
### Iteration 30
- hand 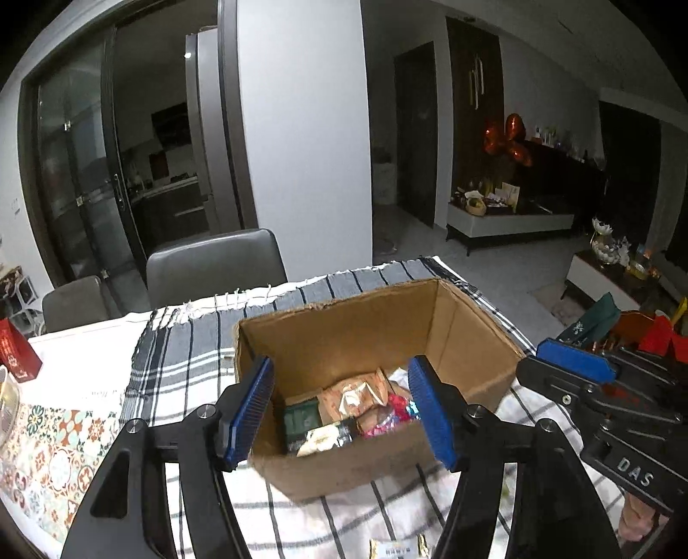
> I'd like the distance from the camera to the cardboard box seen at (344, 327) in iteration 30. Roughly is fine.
29cm

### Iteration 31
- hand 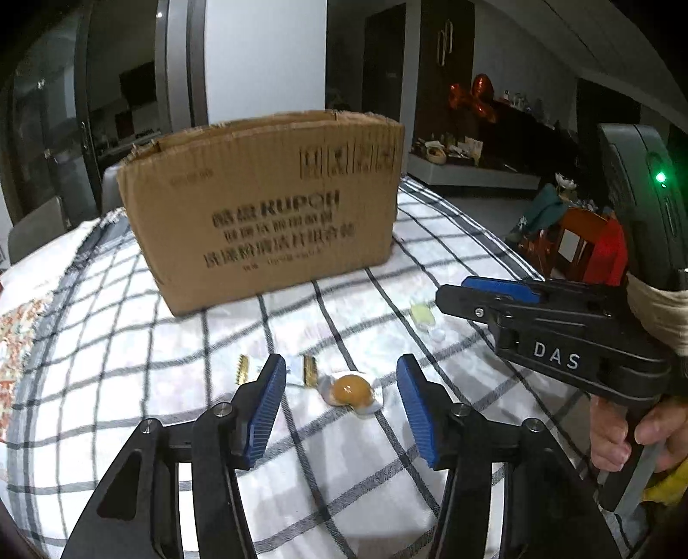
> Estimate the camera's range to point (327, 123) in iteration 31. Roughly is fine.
16cm
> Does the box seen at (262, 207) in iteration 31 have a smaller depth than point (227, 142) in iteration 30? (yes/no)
Yes
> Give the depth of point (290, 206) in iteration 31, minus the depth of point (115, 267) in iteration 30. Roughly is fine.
-101cm
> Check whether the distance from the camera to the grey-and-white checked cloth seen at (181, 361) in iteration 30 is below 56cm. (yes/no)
Yes
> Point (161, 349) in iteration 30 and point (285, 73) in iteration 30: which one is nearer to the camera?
Point (161, 349) in iteration 30
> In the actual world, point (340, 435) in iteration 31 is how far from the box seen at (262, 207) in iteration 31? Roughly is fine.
17cm
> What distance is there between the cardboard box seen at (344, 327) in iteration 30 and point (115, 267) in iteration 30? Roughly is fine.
171cm
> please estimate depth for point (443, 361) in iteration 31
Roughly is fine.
20cm
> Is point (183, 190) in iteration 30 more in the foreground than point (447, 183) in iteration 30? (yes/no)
No
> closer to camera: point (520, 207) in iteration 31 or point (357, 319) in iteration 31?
Point (357, 319) in iteration 31
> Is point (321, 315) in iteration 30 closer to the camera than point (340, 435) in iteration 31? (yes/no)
No
